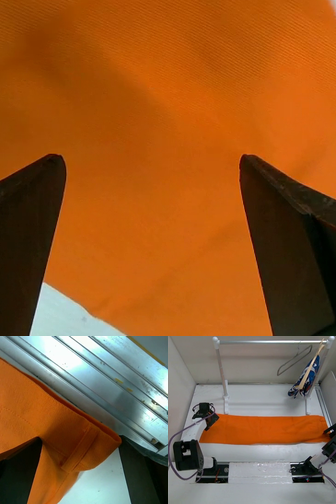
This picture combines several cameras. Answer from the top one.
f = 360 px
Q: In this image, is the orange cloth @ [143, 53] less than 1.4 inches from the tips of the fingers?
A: No
